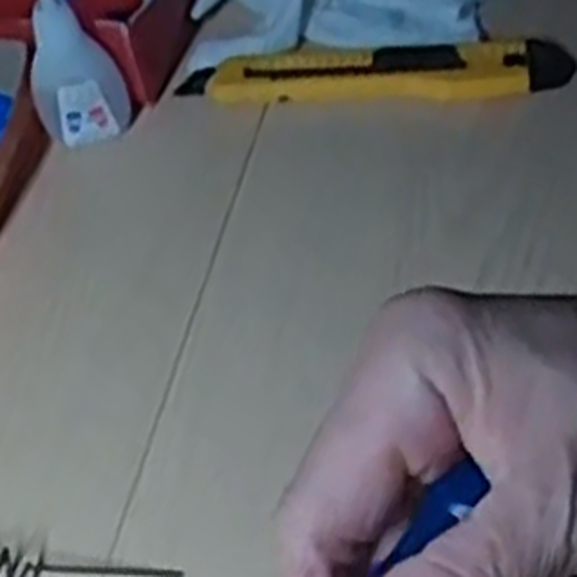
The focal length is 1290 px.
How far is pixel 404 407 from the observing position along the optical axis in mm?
274

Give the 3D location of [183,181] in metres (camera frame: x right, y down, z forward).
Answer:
(-0.041, -0.043, 0.523)

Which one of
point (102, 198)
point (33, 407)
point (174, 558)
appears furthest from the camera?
point (102, 198)

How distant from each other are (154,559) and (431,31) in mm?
261

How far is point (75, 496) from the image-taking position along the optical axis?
1.430 ft

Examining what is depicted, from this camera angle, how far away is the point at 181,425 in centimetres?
44.9

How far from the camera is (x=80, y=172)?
54.2cm

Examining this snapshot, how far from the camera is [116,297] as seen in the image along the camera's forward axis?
1.631 ft

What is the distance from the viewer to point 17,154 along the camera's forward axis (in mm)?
529

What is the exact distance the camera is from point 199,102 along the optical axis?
543mm

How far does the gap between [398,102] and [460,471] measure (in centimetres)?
28.2

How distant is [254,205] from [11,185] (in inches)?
3.78

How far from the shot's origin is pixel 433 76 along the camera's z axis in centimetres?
53.7

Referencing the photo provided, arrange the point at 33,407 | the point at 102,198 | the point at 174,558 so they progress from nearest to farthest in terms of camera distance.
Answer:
1. the point at 174,558
2. the point at 33,407
3. the point at 102,198

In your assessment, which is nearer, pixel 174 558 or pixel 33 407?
pixel 174 558

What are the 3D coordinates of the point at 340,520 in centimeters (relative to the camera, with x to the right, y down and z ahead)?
(1.1, 4.9, 27.3)

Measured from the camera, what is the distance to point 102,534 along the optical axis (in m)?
0.425

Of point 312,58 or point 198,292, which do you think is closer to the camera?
point 198,292

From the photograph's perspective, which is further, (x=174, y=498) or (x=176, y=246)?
(x=176, y=246)

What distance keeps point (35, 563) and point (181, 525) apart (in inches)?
1.82

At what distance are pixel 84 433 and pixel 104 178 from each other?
0.125 m

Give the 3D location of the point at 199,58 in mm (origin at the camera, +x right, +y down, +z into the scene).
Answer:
(-38, -99, 563)

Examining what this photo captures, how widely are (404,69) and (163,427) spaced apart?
7.49 inches
